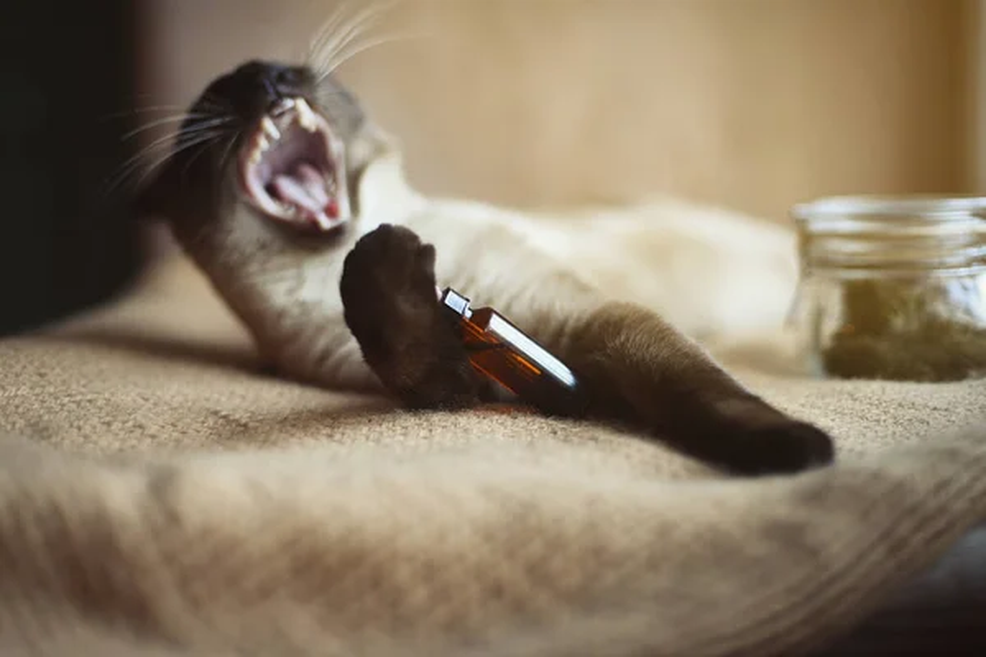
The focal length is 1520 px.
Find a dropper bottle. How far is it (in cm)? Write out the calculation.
Pixel: (513, 357)
Edges: (439, 296), (577, 411)
Size in pixels = √((577 − 439)² + (411 − 296)²) = 180 px
True size ≈ 6.6 cm
Depth = focal length × true size ÷ size in pixels = 1520 × 6.6 ÷ 180 = 55.7 cm
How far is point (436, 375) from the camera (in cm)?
57.1
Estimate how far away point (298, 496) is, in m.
0.460
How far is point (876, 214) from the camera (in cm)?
70.4
